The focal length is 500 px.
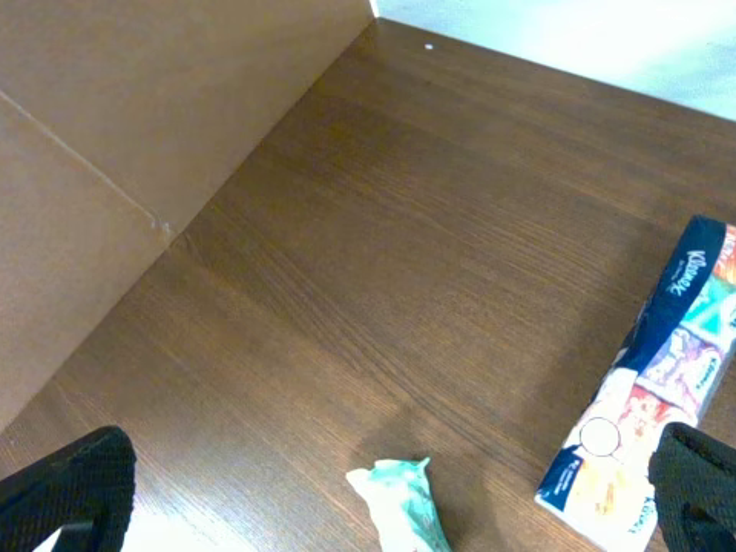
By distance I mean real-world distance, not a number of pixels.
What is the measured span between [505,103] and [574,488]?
42.7 cm

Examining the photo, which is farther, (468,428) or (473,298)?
(473,298)

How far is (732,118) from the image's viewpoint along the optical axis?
476mm

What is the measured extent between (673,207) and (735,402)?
18.8 centimetres

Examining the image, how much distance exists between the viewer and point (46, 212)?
0.51 meters

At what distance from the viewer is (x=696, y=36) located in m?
0.44

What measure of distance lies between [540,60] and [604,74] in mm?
82

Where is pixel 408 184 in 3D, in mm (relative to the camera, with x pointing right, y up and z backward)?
(47, 103, -564)

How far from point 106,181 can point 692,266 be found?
0.56 m

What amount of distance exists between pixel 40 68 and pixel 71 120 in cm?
5.0

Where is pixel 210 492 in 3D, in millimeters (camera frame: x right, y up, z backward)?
(-144, -201, -472)

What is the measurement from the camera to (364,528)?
416 millimetres

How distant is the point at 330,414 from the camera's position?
18.48 inches

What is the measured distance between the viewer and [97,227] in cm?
55.2

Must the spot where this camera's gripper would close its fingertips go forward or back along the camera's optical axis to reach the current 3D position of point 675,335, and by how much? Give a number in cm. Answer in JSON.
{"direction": "forward", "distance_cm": 25.3}

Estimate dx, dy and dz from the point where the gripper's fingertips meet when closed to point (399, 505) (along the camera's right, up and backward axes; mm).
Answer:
(16, -135, -269)

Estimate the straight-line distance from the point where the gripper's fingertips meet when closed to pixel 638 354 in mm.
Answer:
325

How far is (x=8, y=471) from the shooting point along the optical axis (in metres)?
0.55

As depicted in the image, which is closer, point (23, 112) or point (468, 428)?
point (468, 428)

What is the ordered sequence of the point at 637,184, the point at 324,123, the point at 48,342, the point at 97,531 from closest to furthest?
the point at 97,531
the point at 637,184
the point at 48,342
the point at 324,123

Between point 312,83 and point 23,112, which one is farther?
point 312,83

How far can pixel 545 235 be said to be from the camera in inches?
19.04

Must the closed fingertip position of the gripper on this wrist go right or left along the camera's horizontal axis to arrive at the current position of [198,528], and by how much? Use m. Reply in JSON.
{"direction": "left", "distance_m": 0.159}

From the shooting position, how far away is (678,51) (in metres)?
0.46

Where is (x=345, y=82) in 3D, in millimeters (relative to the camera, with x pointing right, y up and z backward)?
(-28, 260, -672)

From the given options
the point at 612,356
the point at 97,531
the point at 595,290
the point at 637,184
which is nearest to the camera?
the point at 97,531

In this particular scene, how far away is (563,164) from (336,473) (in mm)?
382
